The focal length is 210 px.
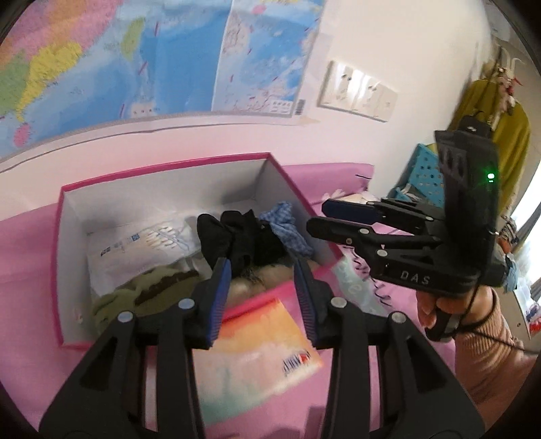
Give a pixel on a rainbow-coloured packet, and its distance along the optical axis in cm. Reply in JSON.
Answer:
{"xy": [257, 338], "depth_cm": 16.0}

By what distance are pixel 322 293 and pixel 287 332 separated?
118 millimetres

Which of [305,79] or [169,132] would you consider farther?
[305,79]

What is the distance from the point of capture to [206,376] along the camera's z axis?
0.403 feet

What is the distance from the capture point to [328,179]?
1.424 feet

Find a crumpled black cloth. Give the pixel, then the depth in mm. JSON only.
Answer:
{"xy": [243, 236], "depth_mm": 229}

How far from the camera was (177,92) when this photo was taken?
0.202 metres

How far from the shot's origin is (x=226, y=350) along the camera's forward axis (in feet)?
0.476

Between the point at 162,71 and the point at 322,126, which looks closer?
the point at 162,71

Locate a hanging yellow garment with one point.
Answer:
(507, 135)

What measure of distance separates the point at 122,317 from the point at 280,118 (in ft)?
1.044

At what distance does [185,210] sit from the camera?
28.9 cm

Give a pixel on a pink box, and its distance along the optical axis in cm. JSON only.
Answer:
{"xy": [162, 166], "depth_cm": 21.7}

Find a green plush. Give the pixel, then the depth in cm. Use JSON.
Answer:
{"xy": [152, 286], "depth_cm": 16.5}

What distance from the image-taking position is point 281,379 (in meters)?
0.135

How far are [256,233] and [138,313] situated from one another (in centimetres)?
15.5

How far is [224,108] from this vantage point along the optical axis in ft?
0.819

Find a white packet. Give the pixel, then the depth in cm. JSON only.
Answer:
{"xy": [142, 247], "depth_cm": 22.0}

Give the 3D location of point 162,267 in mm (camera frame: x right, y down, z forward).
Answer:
(-107, 58, 199)

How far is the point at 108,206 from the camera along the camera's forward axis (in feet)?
0.689

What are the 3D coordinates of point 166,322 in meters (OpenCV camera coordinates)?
(-0.036, 0.041, 0.064)

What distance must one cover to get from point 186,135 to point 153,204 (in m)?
0.102

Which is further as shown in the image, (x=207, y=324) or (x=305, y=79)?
(x=305, y=79)
